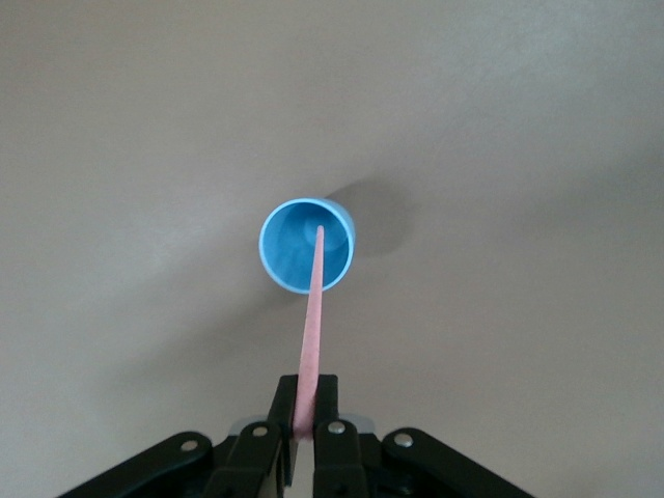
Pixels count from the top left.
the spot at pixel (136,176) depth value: 43.4 centimeters
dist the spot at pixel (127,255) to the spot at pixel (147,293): 4.8 centimeters
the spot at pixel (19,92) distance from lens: 42.9 centimeters
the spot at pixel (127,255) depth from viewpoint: 45.6 centimeters
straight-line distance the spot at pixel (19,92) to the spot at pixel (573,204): 58.2 centimeters
